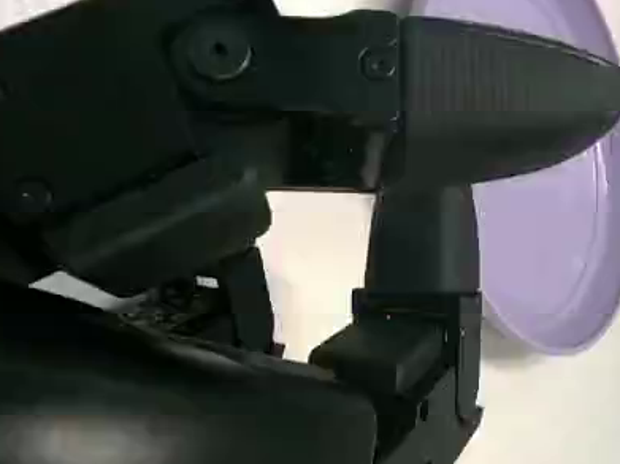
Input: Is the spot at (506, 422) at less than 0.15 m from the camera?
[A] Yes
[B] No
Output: B
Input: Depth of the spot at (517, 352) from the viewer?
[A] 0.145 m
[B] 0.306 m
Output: B
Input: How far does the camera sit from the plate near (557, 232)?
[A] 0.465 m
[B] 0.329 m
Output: B
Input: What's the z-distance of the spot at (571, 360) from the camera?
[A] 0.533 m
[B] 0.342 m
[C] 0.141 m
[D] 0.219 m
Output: B
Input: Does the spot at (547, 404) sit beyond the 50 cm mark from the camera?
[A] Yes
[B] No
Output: B
